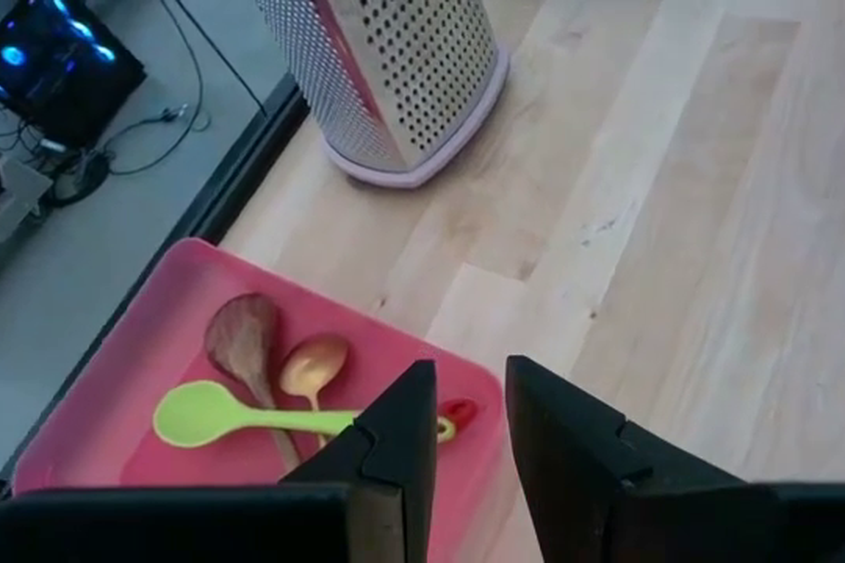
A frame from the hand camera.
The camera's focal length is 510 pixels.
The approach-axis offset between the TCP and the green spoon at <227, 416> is 7.3 inches.
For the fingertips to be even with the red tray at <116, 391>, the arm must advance 8.9 inches.
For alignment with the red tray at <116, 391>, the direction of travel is left.
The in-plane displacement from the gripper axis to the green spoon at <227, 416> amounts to 5.4 inches left and 5.4 inches down.
